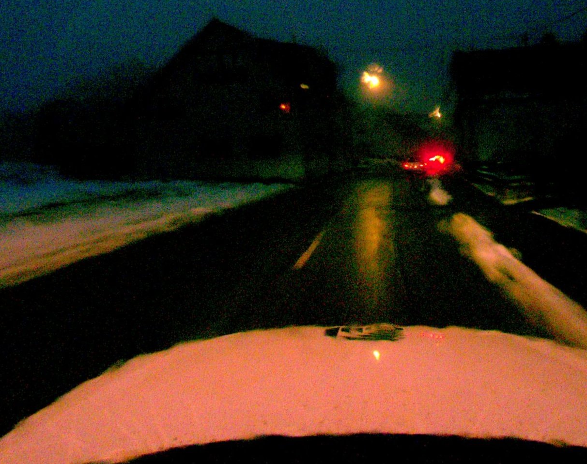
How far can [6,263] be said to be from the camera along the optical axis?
6.66 m

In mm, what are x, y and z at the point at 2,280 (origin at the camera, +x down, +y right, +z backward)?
(493, -3309, -6219)

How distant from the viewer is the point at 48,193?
12.3 m

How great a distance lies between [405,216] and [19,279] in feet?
25.3

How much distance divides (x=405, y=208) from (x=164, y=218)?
6252mm

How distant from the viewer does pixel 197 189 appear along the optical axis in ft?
54.4

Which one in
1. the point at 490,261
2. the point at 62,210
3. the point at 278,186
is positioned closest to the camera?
the point at 490,261

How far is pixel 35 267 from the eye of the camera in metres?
6.72

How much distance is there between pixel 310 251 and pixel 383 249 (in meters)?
1.18

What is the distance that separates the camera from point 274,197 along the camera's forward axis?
54.9 feet

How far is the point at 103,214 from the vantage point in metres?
10.3

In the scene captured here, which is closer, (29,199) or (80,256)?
(80,256)

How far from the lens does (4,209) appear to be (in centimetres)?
954

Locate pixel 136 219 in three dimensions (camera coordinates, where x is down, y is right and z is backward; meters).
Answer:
(-0.32, -3.08, -10.24)

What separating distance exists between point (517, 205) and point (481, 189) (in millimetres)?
5522

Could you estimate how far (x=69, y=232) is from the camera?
865cm

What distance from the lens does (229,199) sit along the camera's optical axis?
14645mm

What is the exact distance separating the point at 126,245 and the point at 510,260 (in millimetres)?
6068

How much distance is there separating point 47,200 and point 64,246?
338 cm

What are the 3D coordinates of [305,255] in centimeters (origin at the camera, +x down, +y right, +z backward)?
(32, 25, -726)

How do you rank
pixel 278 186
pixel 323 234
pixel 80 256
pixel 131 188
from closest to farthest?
pixel 80 256 → pixel 323 234 → pixel 131 188 → pixel 278 186

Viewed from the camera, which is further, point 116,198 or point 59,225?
point 116,198

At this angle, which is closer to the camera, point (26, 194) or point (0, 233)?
point (0, 233)
